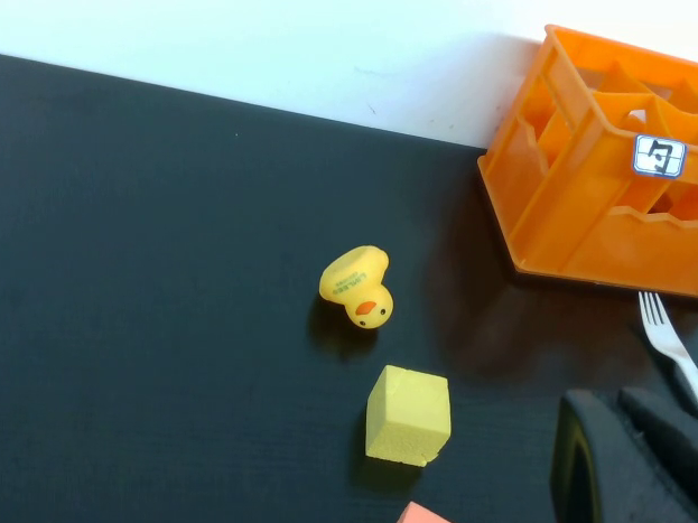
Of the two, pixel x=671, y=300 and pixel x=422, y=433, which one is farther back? pixel x=671, y=300
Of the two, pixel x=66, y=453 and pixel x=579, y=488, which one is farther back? pixel x=66, y=453
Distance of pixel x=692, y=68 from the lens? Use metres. 0.551
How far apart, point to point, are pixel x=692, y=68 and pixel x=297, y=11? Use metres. 0.321
